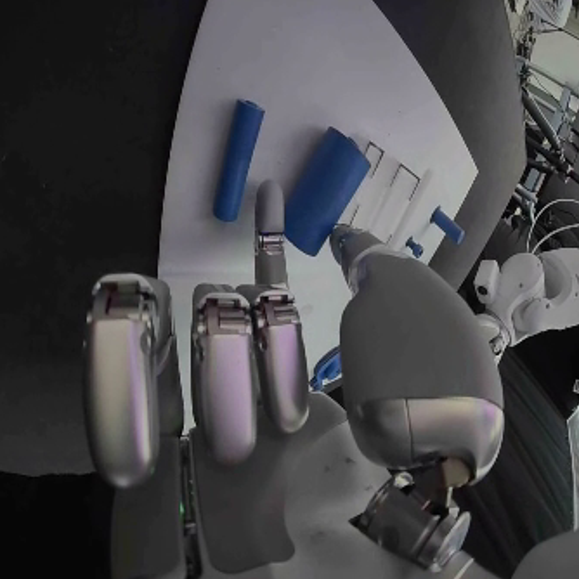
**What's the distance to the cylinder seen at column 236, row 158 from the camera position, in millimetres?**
103 mm

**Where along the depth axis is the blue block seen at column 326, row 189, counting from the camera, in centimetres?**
12.7 cm

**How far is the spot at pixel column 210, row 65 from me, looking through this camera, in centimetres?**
8.3 cm

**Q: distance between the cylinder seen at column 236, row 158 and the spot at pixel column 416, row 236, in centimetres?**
23.3 cm

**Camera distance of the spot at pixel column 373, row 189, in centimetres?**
16.0 cm

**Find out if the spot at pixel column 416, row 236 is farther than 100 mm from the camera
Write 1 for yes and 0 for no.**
1

